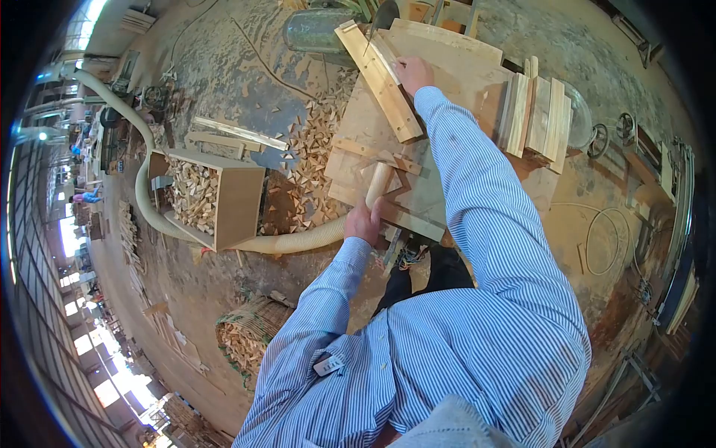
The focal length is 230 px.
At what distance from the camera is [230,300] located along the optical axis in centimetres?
206.0

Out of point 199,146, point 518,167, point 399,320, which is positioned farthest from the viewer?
point 199,146

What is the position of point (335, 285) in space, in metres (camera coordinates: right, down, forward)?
(-0.049, 0.123, 0.458)

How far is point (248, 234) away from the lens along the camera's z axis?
5.126 feet

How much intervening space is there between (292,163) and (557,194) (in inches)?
72.48

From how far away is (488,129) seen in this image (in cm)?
47.8

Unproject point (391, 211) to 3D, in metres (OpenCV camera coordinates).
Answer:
(0.085, -0.037, 0.602)

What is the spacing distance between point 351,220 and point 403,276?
3.064 feet

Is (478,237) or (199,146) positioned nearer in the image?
(478,237)

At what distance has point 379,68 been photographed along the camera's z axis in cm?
50.1

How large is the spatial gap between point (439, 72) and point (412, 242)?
1.940 feet

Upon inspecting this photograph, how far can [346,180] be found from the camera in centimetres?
60.7

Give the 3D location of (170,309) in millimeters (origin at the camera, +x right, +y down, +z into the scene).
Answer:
(-3070, 1353, 2602)

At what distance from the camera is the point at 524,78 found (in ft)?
1.107

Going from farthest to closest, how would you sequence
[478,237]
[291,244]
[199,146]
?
[199,146], [291,244], [478,237]

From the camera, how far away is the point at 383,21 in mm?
501

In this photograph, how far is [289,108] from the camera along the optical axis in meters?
1.489

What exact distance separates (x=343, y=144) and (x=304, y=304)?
0.398m

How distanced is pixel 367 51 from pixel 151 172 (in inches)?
81.99

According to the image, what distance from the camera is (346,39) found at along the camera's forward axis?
0.498 m

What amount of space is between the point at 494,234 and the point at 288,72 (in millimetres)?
1854

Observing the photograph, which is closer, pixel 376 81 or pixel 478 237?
pixel 478 237
